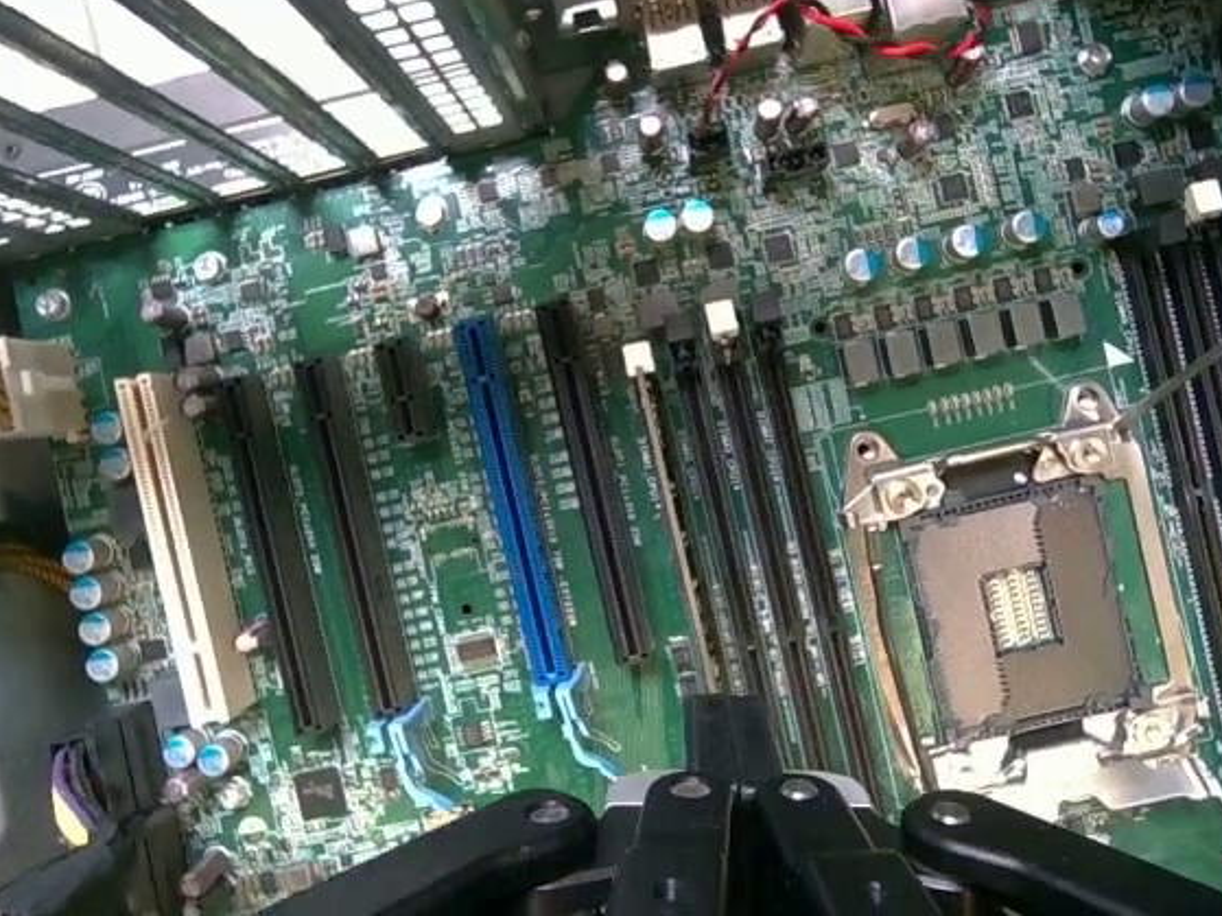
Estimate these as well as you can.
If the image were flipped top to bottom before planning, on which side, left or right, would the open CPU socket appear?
right
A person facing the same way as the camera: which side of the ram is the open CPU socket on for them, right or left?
right
